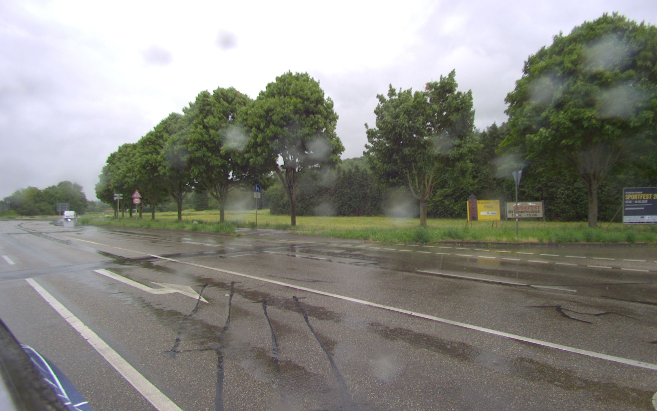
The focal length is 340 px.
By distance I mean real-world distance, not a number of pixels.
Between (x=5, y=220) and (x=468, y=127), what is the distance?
91958 mm

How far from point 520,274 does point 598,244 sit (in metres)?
3.08

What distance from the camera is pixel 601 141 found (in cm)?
1853

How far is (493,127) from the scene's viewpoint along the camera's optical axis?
147 feet

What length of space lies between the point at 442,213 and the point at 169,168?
34555 millimetres

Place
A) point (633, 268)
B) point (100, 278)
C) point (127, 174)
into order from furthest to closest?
point (127, 174), point (633, 268), point (100, 278)

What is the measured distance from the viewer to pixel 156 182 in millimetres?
41719

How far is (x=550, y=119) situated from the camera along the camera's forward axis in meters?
18.4

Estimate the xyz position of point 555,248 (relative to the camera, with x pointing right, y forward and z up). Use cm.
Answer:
(946, 1391, -174)

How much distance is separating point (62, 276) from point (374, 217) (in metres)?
48.9

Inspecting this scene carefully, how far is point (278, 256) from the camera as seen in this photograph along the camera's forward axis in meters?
10.9

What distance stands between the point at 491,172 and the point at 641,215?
2269 cm

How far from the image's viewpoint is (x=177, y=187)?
37202mm

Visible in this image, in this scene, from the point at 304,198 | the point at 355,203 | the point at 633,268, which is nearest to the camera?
the point at 633,268

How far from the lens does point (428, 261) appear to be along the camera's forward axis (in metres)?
15.2

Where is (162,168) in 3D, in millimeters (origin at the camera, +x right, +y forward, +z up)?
(-16329, 34659, 3503)

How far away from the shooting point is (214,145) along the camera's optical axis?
3380 centimetres

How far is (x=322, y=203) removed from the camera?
212 feet

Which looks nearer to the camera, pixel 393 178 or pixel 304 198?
pixel 393 178

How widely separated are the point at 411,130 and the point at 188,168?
21275 mm

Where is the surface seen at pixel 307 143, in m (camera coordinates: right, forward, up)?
(-1.06, 22.04, 3.80)

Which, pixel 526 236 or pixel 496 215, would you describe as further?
pixel 496 215

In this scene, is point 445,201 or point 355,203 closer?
point 445,201
